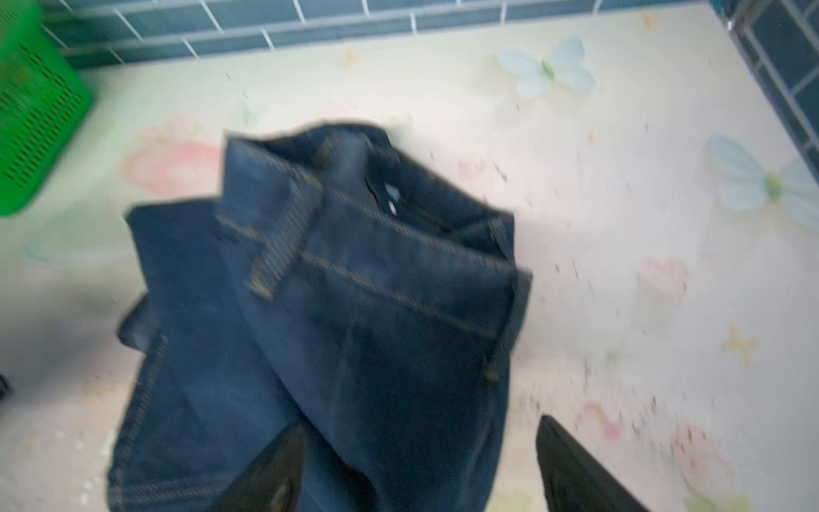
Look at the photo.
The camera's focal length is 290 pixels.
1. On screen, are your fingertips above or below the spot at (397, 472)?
In the picture, the fingertips are above the spot at (397, 472).
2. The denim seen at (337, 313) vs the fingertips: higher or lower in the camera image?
In the camera image, the denim seen at (337, 313) appears higher than the fingertips.
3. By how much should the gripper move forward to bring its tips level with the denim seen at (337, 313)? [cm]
7.2 cm from the fingertips.
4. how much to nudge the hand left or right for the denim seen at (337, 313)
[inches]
It's 1.7 in left.
